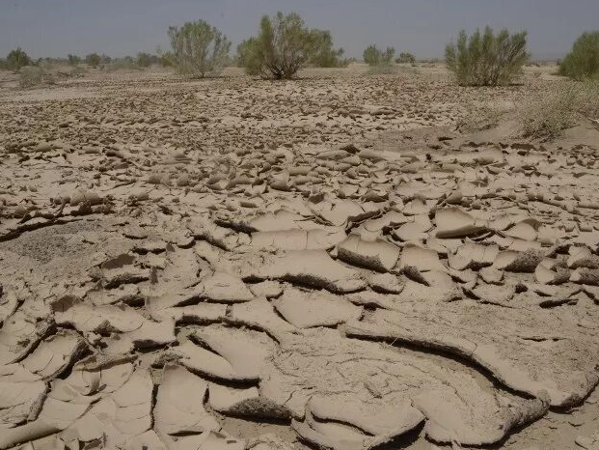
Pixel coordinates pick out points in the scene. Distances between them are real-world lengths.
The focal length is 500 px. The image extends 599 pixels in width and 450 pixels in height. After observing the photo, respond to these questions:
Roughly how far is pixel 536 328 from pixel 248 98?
8.07 meters

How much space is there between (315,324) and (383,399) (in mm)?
545

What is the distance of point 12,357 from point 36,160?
3362mm

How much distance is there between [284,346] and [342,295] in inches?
19.2

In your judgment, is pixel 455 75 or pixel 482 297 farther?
pixel 455 75

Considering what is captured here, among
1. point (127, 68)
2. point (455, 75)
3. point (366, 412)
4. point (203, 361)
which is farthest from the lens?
point (127, 68)

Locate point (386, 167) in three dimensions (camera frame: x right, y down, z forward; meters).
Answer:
(0.76, -0.51, 4.35)

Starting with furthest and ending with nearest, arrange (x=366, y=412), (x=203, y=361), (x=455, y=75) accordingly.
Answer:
(x=455, y=75), (x=203, y=361), (x=366, y=412)

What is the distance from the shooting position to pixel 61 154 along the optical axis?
492cm

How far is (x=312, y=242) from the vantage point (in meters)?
2.85

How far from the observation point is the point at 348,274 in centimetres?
253

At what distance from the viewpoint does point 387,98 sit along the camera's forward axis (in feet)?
29.7

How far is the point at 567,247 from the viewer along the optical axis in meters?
2.73

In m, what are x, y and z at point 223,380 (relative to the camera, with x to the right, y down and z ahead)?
(-0.28, 0.57, 1.83)

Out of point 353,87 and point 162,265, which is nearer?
point 162,265

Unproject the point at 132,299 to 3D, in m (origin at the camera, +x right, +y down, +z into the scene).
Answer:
(-0.78, 0.35, 2.33)

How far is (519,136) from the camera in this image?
5.73m

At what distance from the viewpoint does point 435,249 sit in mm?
2753

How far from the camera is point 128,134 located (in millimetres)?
6091

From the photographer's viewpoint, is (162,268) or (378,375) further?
(162,268)

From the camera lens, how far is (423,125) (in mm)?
6671

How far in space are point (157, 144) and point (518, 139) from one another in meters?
4.08

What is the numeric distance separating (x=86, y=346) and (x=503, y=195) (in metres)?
2.89
